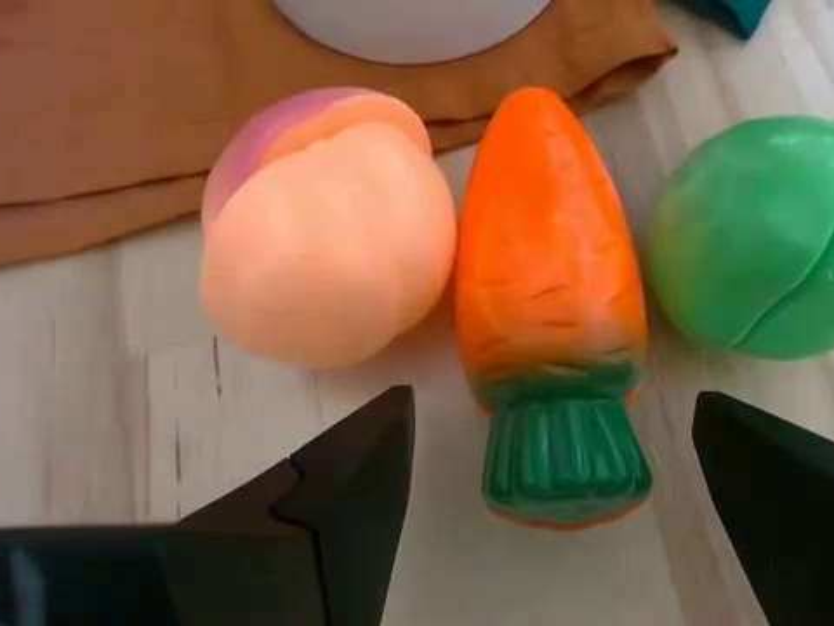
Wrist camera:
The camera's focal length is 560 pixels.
**A gripper sweeps horizontally across the image from the right edge to the left edge. Which does it pass first, the green ball or the toy peach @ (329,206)? Answer in JSON.**
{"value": "the green ball"}

**After rotating the photo 90 degrees counterclockwise, is the toy peach lower or higher than the toy carrot? Answer in JSON.**
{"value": "lower"}

**If a scanner moves across this frame right to left, which of the toy carrot or the green ball gets scanned earlier? Answer in JSON.**
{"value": "the green ball"}

